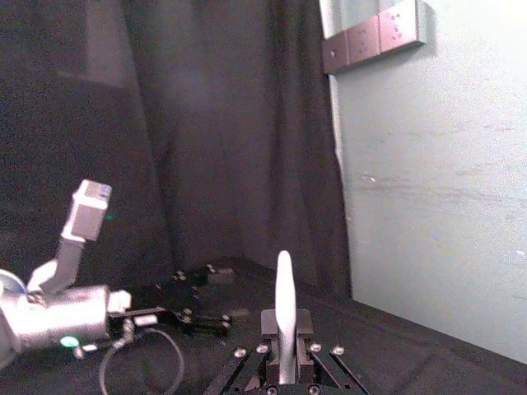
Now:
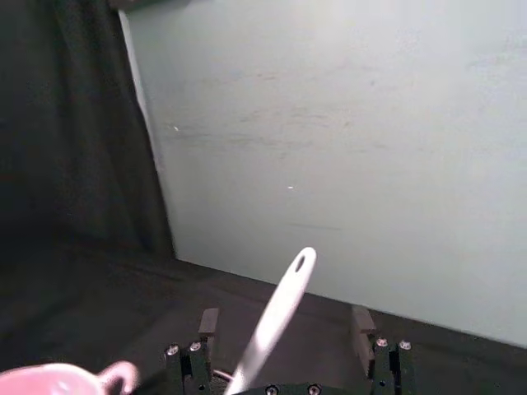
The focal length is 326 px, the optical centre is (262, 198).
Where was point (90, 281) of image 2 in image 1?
[317, 323]
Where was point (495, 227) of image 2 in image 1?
out of view
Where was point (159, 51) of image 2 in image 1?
[365, 107]
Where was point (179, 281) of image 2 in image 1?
[420, 342]
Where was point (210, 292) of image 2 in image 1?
[469, 365]
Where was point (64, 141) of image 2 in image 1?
[271, 186]
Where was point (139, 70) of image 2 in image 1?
[340, 124]
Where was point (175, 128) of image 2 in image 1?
[372, 179]
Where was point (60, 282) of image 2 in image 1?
hidden
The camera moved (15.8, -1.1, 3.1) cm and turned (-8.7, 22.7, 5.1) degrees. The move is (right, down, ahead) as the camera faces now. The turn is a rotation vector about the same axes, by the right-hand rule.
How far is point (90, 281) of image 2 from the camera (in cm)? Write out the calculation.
Match in image 1: (317, 323)
Lens distortion: small
Corrected for the turn = (317, 323) rotated by (8.7, -22.7, -5.1) degrees = (195, 270)
Disparity in x = 195 - 90 = 105 px
Pixels from centre = 195 - 262 = -67 px
Depth = (focal length · move right - pixels from centre · move ahead) / disparity = (326 · 15.8 - (-67) · 3.1) / 105 = (5150.8 - (-207.7)) / 105 = 5358.5 / 105 = 51.0 cm
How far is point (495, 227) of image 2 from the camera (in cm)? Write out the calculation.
Match in image 1: out of view, so can't triangulate
Depth ≈ 56.6 cm
